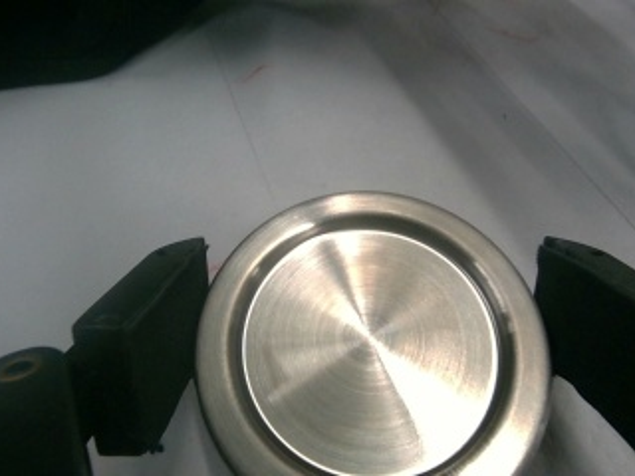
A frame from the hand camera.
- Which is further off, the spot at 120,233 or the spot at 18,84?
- The spot at 18,84
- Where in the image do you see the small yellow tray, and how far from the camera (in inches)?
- Can't see any small yellow tray
